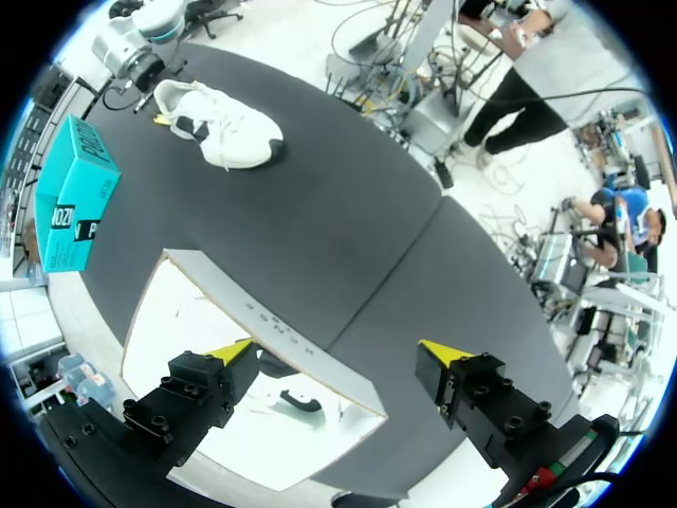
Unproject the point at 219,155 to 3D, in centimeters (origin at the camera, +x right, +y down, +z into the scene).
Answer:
(-18.8, -16.4, 28.3)

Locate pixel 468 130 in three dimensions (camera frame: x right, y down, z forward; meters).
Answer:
(0.783, -0.794, 1.034)

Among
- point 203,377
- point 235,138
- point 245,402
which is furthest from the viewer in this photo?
point 235,138

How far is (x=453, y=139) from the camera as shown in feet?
2.829

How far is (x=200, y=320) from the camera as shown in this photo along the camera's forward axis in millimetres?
268

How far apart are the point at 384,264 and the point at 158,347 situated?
419 mm

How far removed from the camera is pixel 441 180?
1.136 m

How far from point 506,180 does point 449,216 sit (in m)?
1.391

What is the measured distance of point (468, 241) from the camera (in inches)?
14.39

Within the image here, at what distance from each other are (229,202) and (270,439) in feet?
1.257

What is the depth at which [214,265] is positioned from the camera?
12.50 inches

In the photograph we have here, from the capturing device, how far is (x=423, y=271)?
0.357 m

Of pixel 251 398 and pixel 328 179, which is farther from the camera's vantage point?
pixel 328 179

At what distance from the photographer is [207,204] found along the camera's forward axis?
0.322 m

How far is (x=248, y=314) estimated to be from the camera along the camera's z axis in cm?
26.5

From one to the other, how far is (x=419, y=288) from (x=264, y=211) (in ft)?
0.923

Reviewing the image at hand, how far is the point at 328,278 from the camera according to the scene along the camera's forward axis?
0.343m

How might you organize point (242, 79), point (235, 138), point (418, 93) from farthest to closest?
point (418, 93) > point (242, 79) > point (235, 138)

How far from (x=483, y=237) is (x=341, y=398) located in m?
0.378

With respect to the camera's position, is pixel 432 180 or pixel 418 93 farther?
pixel 418 93

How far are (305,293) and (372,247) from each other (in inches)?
5.04

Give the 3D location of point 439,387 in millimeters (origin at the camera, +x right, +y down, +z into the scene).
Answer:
(46, 59, 83)
